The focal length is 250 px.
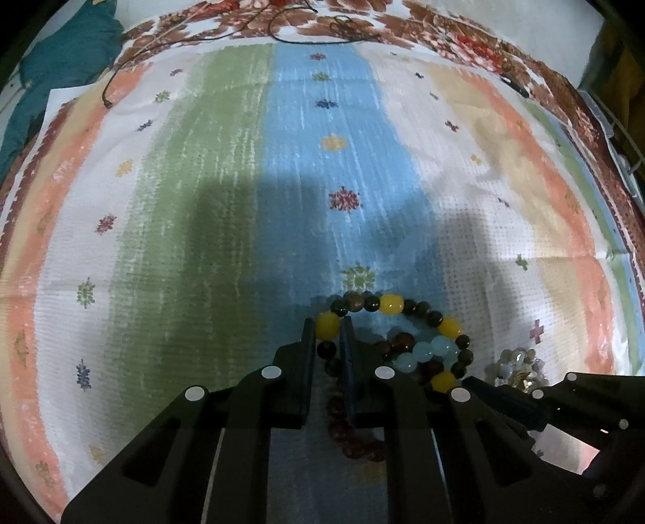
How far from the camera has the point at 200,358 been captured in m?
0.113

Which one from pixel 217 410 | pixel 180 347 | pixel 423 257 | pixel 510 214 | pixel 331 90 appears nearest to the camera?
pixel 217 410

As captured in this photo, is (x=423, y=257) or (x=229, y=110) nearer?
(x=423, y=257)

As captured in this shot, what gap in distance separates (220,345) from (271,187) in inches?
4.16

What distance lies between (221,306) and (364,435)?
10.5cm

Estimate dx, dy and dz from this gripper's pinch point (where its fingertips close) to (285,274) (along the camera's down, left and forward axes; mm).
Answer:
(-30, 23, 7)

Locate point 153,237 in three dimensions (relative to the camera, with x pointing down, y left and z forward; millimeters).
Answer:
(-19, 116, 136)

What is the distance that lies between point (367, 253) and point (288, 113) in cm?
14.9

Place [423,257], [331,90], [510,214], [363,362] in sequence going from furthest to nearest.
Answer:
[331,90]
[510,214]
[423,257]
[363,362]

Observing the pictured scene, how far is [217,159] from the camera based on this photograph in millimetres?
164

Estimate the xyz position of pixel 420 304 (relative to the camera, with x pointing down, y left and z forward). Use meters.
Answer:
(0.022, -0.054, 0.135)

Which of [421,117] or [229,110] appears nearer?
[229,110]

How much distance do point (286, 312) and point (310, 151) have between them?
12.1 centimetres

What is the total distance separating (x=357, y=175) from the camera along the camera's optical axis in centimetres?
16.9

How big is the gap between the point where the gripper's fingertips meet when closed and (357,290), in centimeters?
2.8

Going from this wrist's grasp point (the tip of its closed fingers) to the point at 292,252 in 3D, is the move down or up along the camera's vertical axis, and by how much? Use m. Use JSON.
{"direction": "up", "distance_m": 0.042}

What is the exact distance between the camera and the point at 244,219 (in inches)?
5.86

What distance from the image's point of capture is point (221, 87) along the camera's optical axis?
0.201m

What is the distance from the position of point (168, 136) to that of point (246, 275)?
0.163 metres

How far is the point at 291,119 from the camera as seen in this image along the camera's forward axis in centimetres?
18.7

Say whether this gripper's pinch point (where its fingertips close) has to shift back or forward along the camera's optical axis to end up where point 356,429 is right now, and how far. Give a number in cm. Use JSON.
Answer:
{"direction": "back", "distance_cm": 2.0}

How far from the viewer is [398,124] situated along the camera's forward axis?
7.86 inches

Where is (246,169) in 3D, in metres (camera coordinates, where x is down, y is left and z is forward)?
(-0.070, 0.058, 0.163)

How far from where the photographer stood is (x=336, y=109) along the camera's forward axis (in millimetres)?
198

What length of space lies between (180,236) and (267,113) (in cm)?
13.4

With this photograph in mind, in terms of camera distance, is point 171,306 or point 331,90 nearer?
point 171,306

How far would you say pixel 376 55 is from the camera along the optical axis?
270mm
